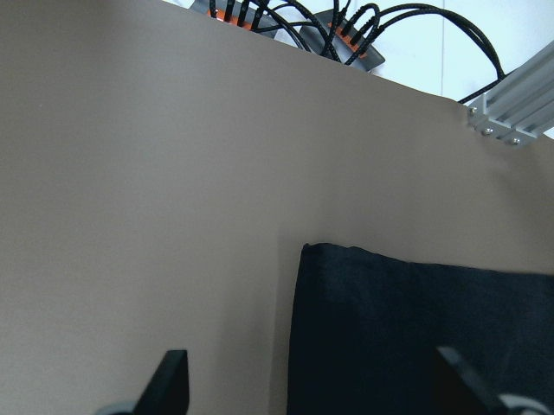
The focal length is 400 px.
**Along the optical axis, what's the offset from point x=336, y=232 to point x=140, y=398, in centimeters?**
-22.4 centimetres

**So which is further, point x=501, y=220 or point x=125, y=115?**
point x=501, y=220

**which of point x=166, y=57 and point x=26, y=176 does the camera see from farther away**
point x=166, y=57

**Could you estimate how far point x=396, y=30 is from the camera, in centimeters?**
56.1 centimetres

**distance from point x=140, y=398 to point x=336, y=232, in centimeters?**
24.3 centimetres

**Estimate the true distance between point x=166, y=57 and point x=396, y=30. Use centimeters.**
35.7 centimetres

